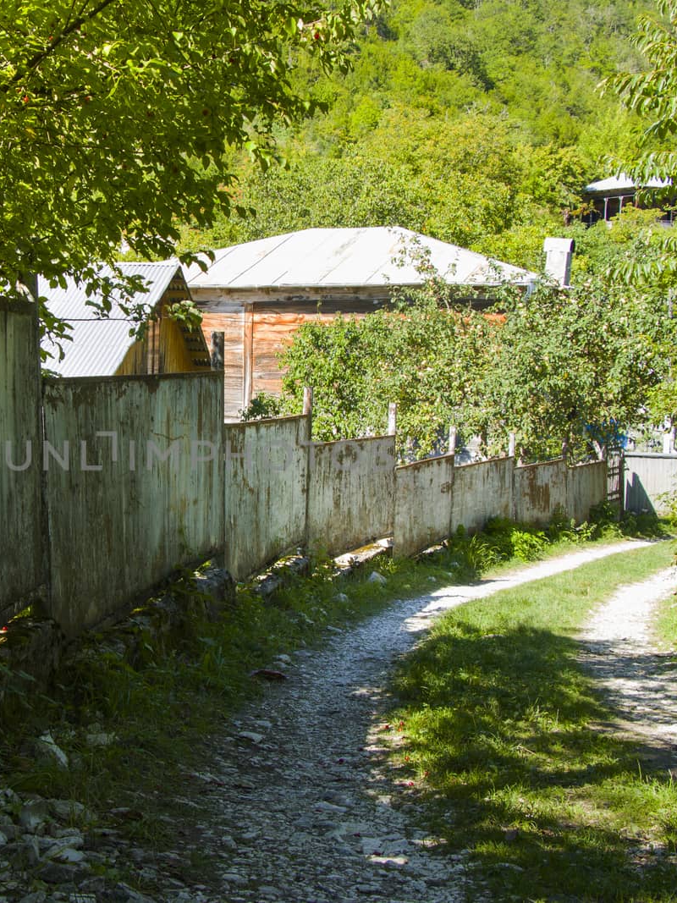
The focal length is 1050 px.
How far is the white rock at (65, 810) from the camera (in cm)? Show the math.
Edges: (49, 809), (88, 812)
Real span ~ 15.3 cm
Apparent span = sqrt((88 - 49)**2 + (812 - 809)**2) = 39 px
Distance = focal length * real span / apparent span = 1050 * 15.3 / 39 = 411.9 cm
